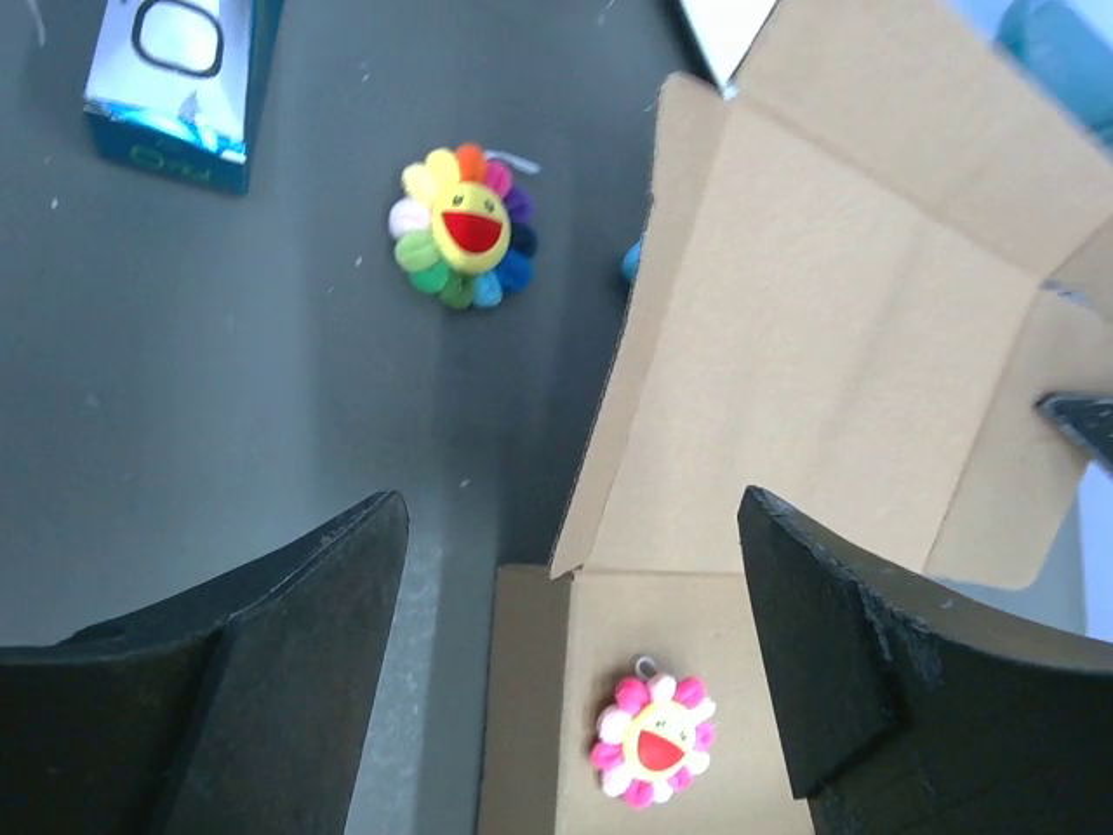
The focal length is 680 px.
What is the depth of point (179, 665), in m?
0.066
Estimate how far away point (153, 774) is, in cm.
6.4
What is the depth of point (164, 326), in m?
0.245
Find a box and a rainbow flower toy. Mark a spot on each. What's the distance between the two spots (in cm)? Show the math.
Box: pixel (176, 87), depth ≈ 21.3 cm
Rainbow flower toy: pixel (465, 247), depth ≈ 29.8 cm
Offset across the image ≈ 8.4 cm
Depth offset = 29.8 − 21.3 = 8.5 cm
Straight-line distance = √(offset across the image² + depth offset²) = √(8.4² + 8.5²) = 12.0 cm
